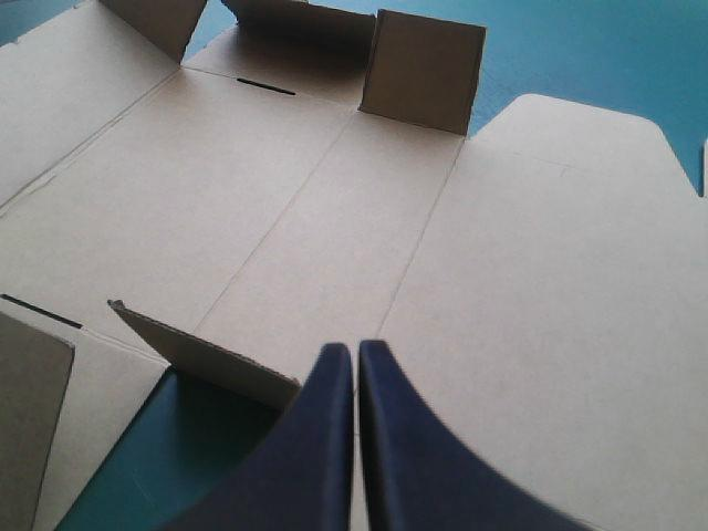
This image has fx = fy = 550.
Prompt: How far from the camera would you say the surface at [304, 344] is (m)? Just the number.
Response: 0.317

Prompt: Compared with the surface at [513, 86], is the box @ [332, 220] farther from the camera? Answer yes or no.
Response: no

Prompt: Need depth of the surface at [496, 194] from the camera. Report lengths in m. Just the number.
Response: 0.414

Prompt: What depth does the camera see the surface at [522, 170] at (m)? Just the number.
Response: 0.435

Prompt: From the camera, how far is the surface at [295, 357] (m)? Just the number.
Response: 0.311

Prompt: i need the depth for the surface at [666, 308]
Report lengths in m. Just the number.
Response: 0.344

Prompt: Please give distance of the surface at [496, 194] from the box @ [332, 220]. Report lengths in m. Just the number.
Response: 0.127

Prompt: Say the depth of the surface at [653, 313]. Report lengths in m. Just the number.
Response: 0.340

